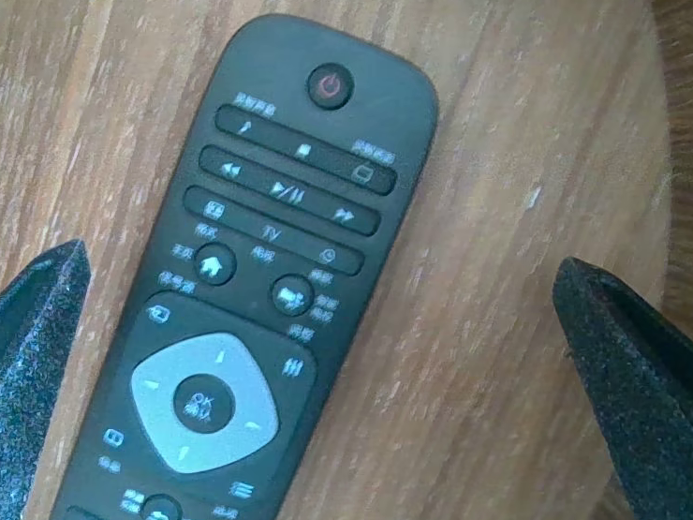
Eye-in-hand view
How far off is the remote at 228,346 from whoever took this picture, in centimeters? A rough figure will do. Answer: 13 cm
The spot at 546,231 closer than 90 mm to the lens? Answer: no
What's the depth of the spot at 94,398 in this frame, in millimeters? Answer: 131 mm
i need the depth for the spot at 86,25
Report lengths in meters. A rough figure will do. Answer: 0.14 m
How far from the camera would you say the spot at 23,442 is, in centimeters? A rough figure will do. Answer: 9 cm
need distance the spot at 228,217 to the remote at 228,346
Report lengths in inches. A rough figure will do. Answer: 1 in
